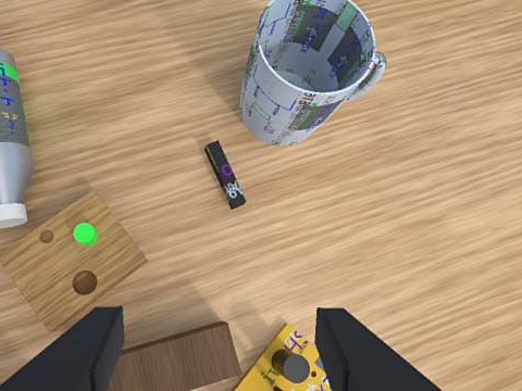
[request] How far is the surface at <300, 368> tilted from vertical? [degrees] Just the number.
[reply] 90
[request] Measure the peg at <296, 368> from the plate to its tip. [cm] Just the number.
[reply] 4
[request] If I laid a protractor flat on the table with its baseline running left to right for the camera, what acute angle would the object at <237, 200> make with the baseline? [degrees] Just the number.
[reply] 65
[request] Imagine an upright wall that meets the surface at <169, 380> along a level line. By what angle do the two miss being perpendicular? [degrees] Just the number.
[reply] 0
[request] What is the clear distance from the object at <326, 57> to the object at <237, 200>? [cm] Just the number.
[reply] 4
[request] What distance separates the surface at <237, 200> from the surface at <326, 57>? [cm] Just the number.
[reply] 16
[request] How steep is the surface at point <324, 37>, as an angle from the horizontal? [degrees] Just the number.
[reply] 89
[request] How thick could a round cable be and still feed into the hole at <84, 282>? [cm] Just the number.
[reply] 2
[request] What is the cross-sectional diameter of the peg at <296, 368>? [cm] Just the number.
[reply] 2
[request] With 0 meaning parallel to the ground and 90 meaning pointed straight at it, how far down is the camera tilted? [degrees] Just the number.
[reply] 72
